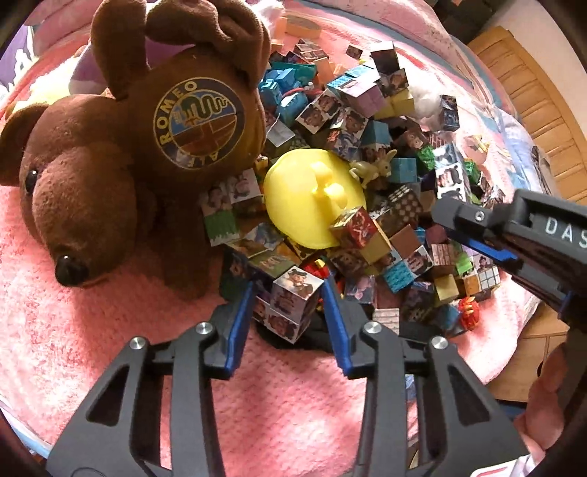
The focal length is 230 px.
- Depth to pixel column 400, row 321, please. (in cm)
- 16.4 cm
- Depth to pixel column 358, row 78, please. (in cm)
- 15.2 cm
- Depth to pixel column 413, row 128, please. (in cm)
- 16.6 cm
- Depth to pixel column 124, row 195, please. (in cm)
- 7.5 cm
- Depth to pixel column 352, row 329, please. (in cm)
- 7.8 cm
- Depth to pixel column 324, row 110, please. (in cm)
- 17.0 cm
